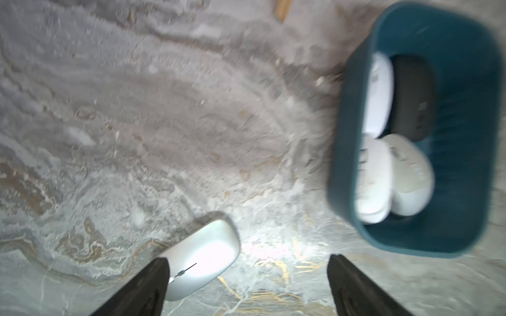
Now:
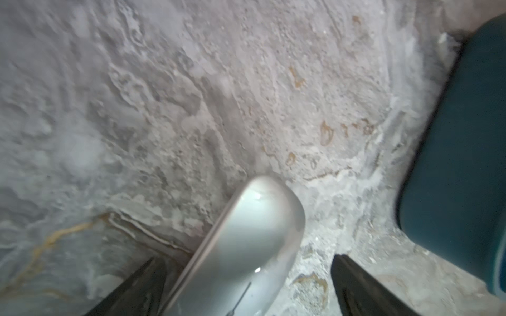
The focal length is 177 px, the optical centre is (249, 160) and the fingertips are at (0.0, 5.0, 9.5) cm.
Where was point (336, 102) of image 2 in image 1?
[246, 156]
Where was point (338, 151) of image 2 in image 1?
[258, 180]
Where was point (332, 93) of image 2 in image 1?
[241, 153]
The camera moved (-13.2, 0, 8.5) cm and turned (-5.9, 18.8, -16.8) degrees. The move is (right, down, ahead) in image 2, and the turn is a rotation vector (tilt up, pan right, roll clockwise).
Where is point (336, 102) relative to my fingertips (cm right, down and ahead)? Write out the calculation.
Match in image 1: (246, 156)
Lens distortion: small
Without the rotation = (246, 156) rotated by (5.9, -18.8, 16.8) degrees = (190, 127)
Shift in x = 190 - 336 = -146 px
Pixels from centre = 190 - 249 = -59 px
Depth = (focal length * move right - pixels from centre * move ahead) / shift = (177 * (-13.2) - (-59) * 8.5) / (-146) = (-2336.4 - (-501.5)) / (-146) = -1834.9 / (-146) = 12.6 cm
Right of the camera ~ 6.2 cm
Down from the camera ~ -3.8 cm
From the fingertips = (right, down, depth) - fingertips = (6.2, -3.8, 12.6) - (0.0, 5.0, 9.5) = (6.2, -8.8, 3.1) cm
Would the fingertips close on that exact spot? no
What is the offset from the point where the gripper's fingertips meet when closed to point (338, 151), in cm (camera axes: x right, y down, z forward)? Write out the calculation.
Match in image 1: (258, 180)
Lens distortion: small
Without the rotation = (258, 180) rotated by (5.9, -18.8, 16.8) degrees = (196, 155)
Shift in x = 196 - 338 = -142 px
Pixels from centre = 196 - 249 = -53 px
Depth = (focal length * move right - pixels from centre * move ahead) / shift = (177 * (-13.2) - (-53) * 8.5) / (-142) = (-2336.4 - (-450.5)) / (-142) = -1885.9 / (-142) = 13.3 cm
Right of the camera = (x - centre x) * depth / focal length = (338 - 249) * 13.3 / 177 = 6.7 cm
Down from the camera = (y - centre y) * depth / focal length = (151 - 160) * 13.3 / 177 = -0.7 cm
From the fingertips = (right, down, depth) - fingertips = (6.7, -0.7, 13.3) - (0.0, 5.0, 9.5) = (6.7, -5.7, 3.8) cm
Would the fingertips close on that exact spot? no
